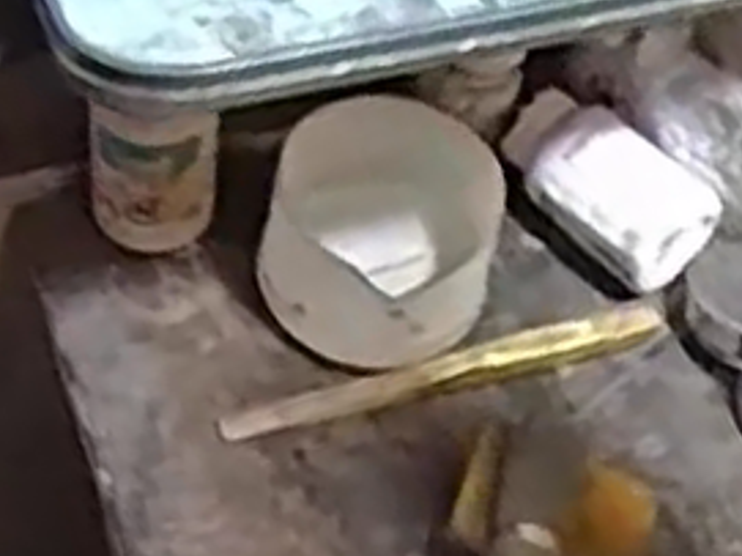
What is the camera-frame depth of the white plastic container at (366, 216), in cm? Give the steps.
Edge pixels: (380, 95), (380, 371)
Physical span across the view ≈ 10.8 cm
Span in pixels = 371 - 95 = 276 px
Focal length ≈ 1790 px
Depth = focal length × physical span / span in pixels = 1790 × 10.8 / 276 = 70.0 cm
